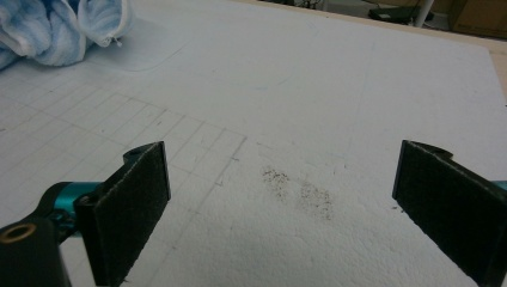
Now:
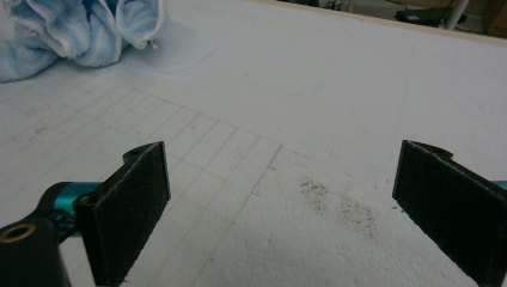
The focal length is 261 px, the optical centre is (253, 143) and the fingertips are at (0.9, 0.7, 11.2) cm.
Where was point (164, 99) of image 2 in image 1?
[131, 97]
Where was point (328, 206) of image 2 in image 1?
[288, 192]
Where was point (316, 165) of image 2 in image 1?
[278, 155]
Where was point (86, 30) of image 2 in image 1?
[46, 28]
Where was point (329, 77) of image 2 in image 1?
[294, 71]
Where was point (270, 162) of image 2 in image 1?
[234, 153]
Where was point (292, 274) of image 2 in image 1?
[252, 257]
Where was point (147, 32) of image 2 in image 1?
[111, 30]
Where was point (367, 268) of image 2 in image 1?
[323, 247]
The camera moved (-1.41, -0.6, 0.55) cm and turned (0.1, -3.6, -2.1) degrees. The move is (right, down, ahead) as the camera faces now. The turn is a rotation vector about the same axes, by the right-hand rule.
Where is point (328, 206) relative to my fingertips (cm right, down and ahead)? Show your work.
In image 1: (288, 192)
Lens distortion: small
With the camera's turn undone = (288, 192) rotated by (-0.1, 3.6, 2.1) degrees = (303, 195)
Shift in x = 303 - 328 = -25 px
Pixels from centre = 303 - 253 = 50 px
Depth = (focal length * move right - pixels from centre * move ahead) / shift = (261 * (-1.41) - 50 * 0.55) / (-25) = (-368.01 - 27.5) / (-25) = -395.51 / (-25) = 15.8 cm
Right of the camera = (x - centre x) * depth / focal length = (328 - 253) * 15.8 / 261 = 4.5 cm
Down from the camera = (y - centre y) * depth / focal length = (206 - 143) * 15.8 / 261 = 3.8 cm
From the fingertips = (right, down, depth) - fingertips = (4.5, 3.8, 15.8) - (0.9, 0.7, 11.2) = (3.6, 3.1, 4.6) cm
Between the fingers? no
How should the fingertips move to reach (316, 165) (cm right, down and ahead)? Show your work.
In image 1: (278, 155)
Lens distortion: small
With the camera's turn undone = (278, 155) rotated by (-0.1, 3.6, 2.1) degrees = (294, 157)
Shift in x = 294 - 316 = -22 px
Pixels from centre = 294 - 253 = 41 px
Depth = (focal length * move right - pixels from centre * move ahead) / shift = (261 * (-1.41) - 41 * 0.55) / (-22) = (-368.01 - 22.55) / (-22) = -390.56 / (-22) = 17.8 cm
Right of the camera = (x - centre x) * depth / focal length = (316 - 253) * 17.8 / 261 = 4.3 cm
Down from the camera = (y - centre y) * depth / focal length = (165 - 143) * 17.8 / 261 = 1.5 cm
From the fingertips = (right, down, depth) - fingertips = (4.3, 1.5, 17.8) - (0.9, 0.7, 11.2) = (3.4, 0.8, 6.6) cm
Between the fingers? no
